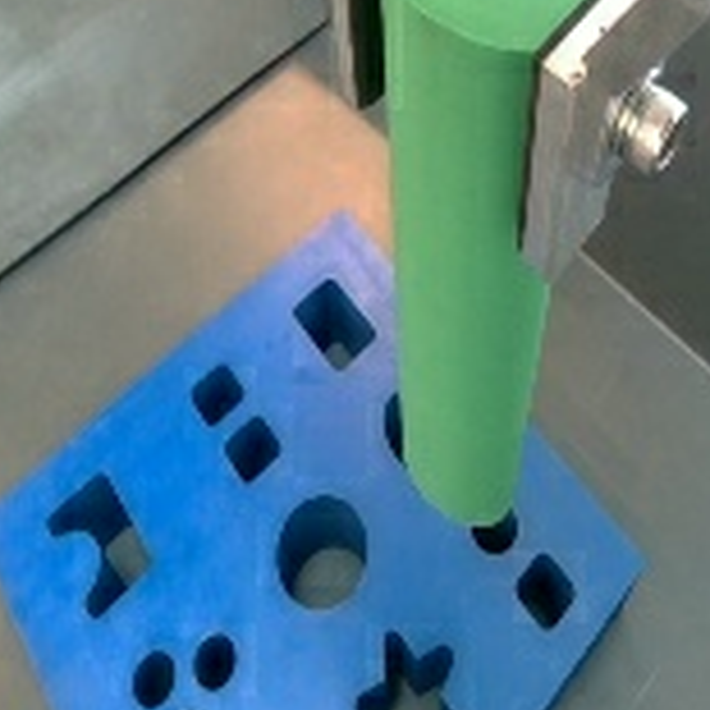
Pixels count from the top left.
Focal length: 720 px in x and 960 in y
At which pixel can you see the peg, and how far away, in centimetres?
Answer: column 464, row 258, 14.6 cm
